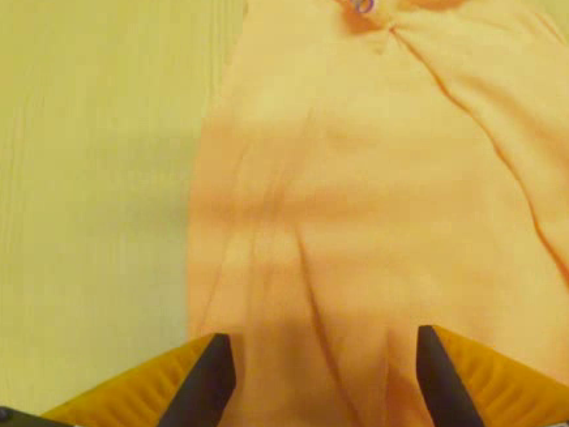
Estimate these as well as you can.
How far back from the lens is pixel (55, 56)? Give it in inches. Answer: Approx. 9.1 inches.
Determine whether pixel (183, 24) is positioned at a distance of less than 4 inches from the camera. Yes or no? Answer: No.
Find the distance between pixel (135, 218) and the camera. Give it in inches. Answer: Approx. 7.4 inches.
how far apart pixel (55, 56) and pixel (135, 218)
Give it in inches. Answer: Approx. 5.9 inches.
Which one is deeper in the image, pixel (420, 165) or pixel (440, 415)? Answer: Pixel (420, 165).
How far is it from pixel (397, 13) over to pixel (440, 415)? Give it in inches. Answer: Approx. 9.4 inches.
